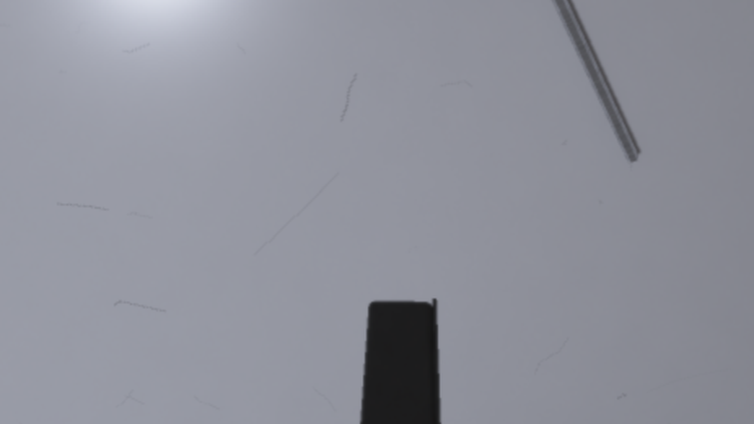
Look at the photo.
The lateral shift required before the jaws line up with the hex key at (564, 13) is 1 mm left.
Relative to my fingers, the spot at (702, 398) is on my right.
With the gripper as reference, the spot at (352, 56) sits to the left.
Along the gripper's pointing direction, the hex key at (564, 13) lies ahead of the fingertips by 88 mm.
